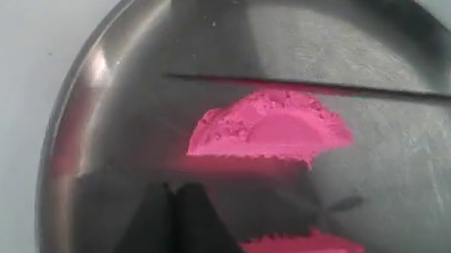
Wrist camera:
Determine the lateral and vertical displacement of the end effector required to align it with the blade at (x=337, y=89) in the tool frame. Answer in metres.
Shift 0.083 m to the right and 0.033 m down.
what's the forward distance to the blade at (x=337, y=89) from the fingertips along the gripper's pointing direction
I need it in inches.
6.3 in forward.
